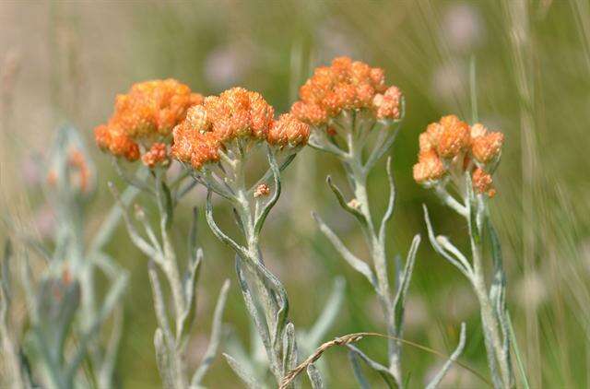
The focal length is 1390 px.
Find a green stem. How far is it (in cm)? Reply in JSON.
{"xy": [375, 256], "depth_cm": 32.8}
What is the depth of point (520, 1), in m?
0.375
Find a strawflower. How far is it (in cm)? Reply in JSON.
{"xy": [227, 176], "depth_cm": 30.9}
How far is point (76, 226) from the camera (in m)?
0.448
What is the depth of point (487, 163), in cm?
32.6
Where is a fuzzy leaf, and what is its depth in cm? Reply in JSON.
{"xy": [213, 335], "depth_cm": 36.2}
